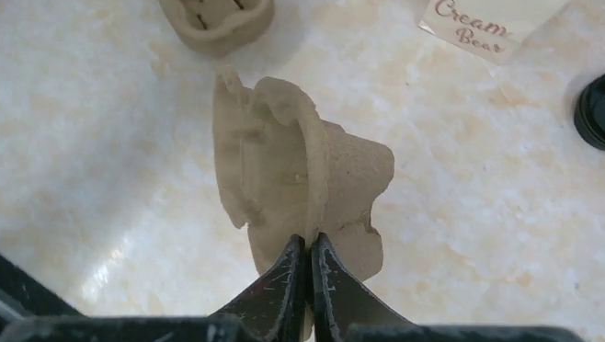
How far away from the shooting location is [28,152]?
0.434 metres

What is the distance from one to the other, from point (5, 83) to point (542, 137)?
609mm

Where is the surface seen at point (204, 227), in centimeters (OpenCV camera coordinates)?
(-10.1, 5.9, 41.6)

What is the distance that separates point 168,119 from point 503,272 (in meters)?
0.397

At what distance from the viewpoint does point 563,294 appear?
401mm

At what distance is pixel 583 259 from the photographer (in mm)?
410

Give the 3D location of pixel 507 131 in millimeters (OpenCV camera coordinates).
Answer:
(237, -46, 448)

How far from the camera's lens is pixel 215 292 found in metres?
0.399

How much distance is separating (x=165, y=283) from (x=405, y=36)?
38.7 cm

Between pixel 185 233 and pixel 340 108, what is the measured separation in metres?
0.216

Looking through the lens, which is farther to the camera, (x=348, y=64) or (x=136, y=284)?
(x=348, y=64)

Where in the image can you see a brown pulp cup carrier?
(299, 170)

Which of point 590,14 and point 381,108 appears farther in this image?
point 590,14

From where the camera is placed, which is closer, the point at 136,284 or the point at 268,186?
the point at 268,186

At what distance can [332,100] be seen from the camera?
1.489 feet

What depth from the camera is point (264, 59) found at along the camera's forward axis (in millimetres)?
466

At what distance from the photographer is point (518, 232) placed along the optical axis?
41.8 centimetres

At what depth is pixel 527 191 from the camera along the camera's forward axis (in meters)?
0.429
